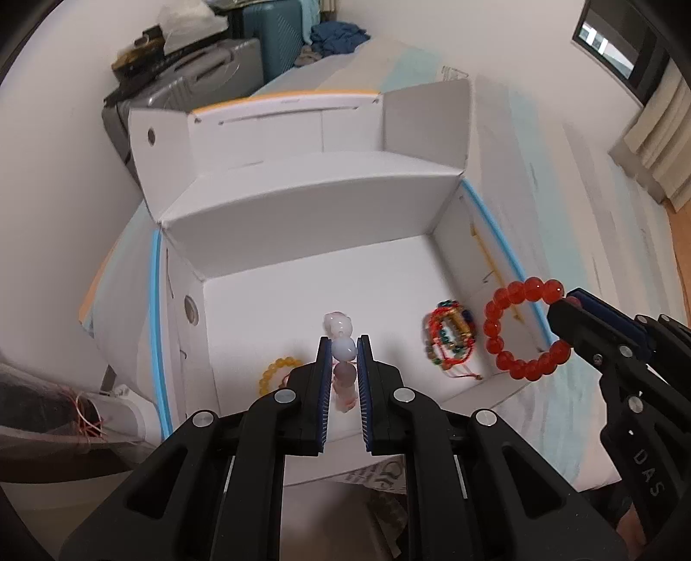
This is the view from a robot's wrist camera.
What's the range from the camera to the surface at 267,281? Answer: 31.9 centimeters
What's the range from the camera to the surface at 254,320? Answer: 29.6 centimeters
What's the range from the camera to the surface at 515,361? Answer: 14.3 centimeters
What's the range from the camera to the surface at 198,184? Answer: 31.5 centimeters
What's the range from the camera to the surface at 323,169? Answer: 27.6 centimeters
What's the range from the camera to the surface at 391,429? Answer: 6.9 centimeters
